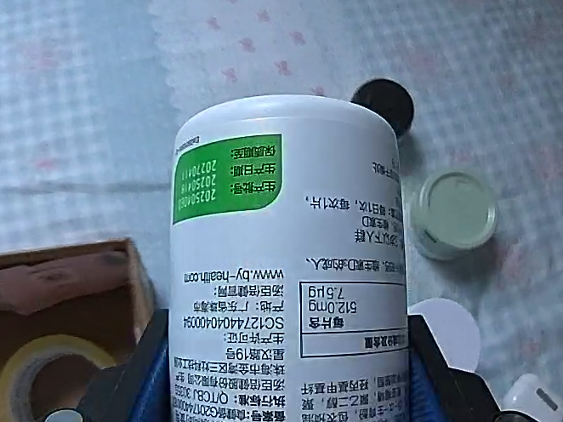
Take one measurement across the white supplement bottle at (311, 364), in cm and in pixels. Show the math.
True size ~ 4.4 cm
Opposite edges: (168, 364), (408, 364)
Size in the image = 408 - 168 = 240 px
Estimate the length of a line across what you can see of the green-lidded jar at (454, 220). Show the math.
True size ~ 6.7 cm
Opposite edges: (450, 171), (457, 258)
Size in the image = sqrt((457 - 450)**2 + (258 - 171)**2) = 87 px
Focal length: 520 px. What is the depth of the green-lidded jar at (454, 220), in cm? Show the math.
Depth = focal length * true size / size in the image = 520 * 6.7 / 87 = 40.0 cm
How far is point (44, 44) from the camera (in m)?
0.41
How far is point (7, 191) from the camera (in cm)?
36.7
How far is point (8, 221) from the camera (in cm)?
36.0
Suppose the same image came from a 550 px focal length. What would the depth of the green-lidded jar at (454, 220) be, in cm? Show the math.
Depth = focal length * true size / size in the image = 550 * 6.7 / 87 = 42.4 cm
